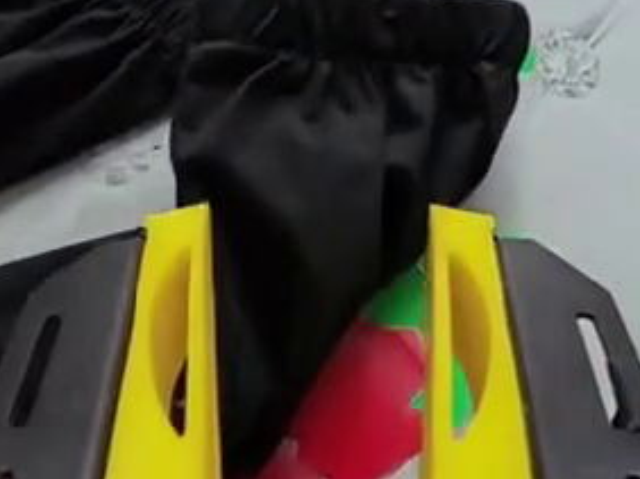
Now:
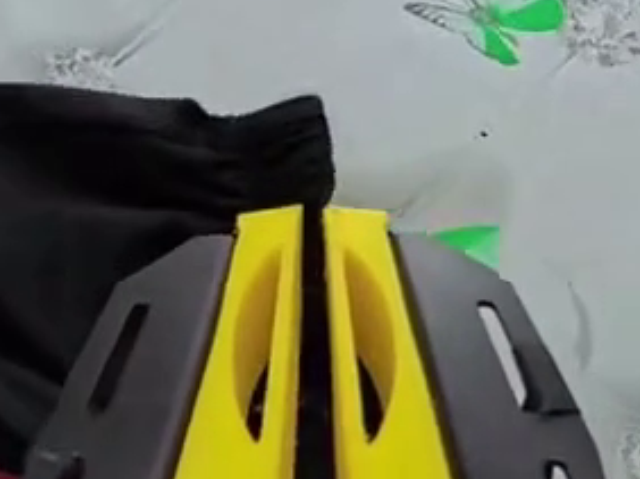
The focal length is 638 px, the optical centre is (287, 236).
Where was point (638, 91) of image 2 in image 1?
[597, 116]
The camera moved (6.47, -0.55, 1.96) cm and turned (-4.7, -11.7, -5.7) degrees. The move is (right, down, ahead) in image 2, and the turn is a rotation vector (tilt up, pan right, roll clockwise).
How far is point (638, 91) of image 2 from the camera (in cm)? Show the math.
Same point in image 1: (597, 116)
Lens distortion: too large to triangulate
Estimated depth ≈ 18.9 cm
